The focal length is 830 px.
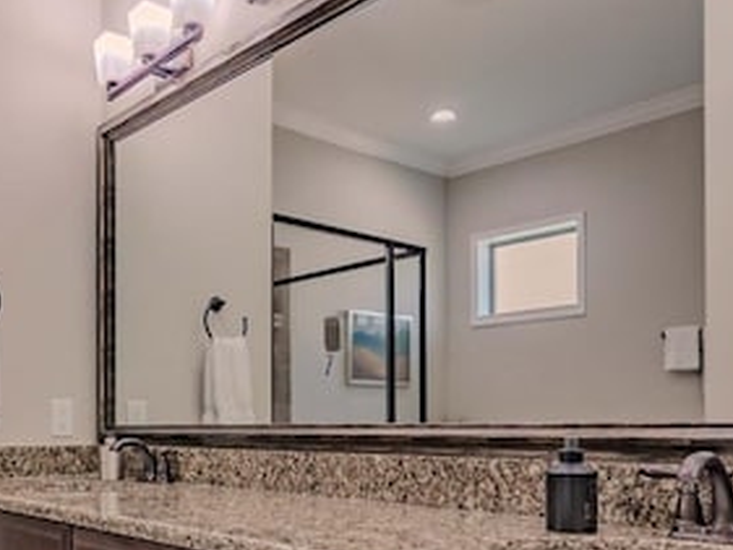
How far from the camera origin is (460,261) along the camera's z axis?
1.71 metres

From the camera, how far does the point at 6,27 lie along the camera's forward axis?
2508mm

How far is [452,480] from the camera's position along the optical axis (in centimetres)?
164

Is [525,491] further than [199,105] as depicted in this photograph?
No

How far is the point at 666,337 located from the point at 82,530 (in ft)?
3.65

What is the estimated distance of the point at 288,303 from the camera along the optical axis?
2062 millimetres

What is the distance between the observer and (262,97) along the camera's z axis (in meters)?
2.20

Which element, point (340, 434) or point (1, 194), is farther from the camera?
point (1, 194)

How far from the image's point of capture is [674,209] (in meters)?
1.47

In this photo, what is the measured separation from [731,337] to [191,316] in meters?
1.43

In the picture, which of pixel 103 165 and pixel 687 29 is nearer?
pixel 687 29

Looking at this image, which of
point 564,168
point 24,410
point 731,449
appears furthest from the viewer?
point 24,410

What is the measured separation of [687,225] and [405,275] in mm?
559

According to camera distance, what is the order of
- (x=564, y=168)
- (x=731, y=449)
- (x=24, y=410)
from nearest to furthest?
(x=731, y=449) < (x=564, y=168) < (x=24, y=410)

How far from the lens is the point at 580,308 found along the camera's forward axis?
155cm

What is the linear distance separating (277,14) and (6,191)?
3.15 feet

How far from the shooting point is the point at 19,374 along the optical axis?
2360mm

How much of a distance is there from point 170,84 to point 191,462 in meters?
1.09

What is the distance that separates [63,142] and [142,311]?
0.60m

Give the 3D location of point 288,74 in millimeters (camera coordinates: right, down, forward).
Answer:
(-201, -486, 2126)

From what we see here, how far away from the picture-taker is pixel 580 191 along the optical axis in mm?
1577

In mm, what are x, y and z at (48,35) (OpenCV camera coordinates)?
(-998, -740, 2619)

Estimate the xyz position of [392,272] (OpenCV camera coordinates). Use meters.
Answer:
(0.05, 0.00, 1.81)
